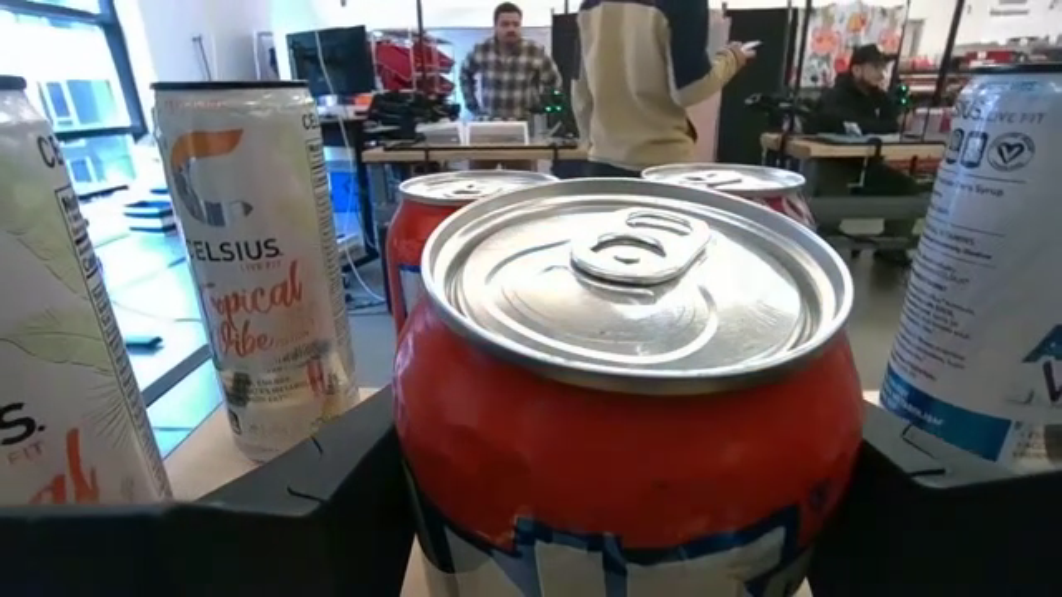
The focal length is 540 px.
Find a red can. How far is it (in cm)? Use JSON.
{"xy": [628, 413], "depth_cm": 5.9}
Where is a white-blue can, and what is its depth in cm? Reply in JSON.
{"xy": [988, 264], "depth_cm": 16.5}
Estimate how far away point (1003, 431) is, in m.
0.17
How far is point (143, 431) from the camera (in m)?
0.12
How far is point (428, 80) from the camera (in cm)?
393.0
